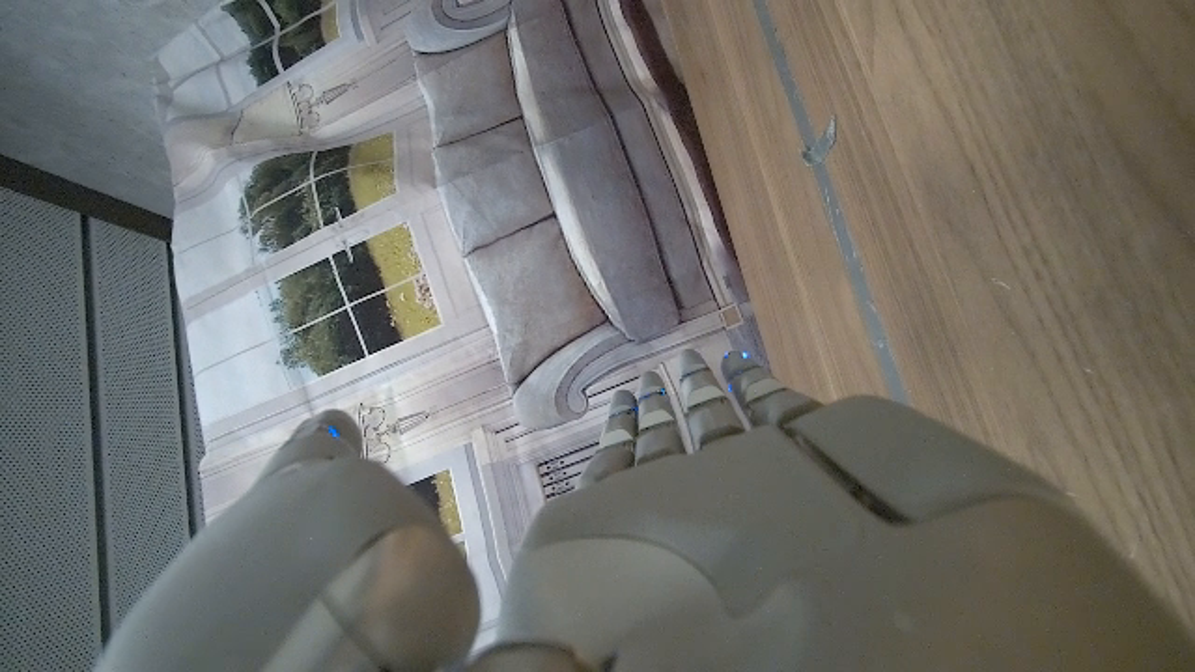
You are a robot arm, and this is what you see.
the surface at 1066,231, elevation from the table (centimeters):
0.0
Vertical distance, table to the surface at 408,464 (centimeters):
51.5
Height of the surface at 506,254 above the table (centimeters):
30.8
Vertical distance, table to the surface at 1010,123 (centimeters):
0.0
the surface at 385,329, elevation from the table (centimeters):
51.6
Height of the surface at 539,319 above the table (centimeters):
28.7
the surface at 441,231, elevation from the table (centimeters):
39.3
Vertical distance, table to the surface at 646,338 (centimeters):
14.5
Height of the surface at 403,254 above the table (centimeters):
45.8
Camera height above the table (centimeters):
15.3
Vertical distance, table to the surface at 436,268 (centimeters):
41.5
